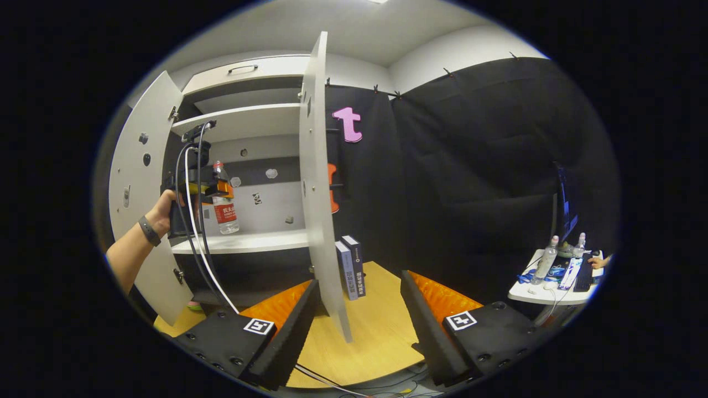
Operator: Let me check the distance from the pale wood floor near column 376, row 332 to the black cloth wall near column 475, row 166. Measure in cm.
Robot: 103.1 centimeters
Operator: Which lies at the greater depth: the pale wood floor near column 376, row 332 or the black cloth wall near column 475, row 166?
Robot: the black cloth wall
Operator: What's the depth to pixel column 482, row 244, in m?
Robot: 0.804 meters
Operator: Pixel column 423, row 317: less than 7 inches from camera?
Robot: yes
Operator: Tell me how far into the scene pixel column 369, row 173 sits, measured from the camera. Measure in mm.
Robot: 1173 millimeters
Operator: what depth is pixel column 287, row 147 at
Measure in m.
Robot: 0.771 meters
